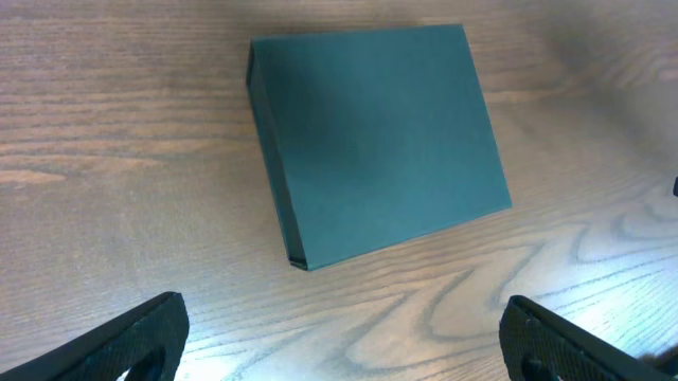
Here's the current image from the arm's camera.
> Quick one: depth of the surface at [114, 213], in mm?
About 287 mm.
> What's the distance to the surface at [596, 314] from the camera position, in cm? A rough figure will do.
That's 44 cm.
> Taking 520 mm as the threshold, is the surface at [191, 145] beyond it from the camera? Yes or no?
No.
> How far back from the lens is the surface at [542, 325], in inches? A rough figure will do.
About 3 in from the camera.
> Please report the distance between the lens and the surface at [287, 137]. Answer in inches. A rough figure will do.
The camera is 10 in from the surface at [287, 137].
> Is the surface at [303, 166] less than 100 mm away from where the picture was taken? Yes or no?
No.
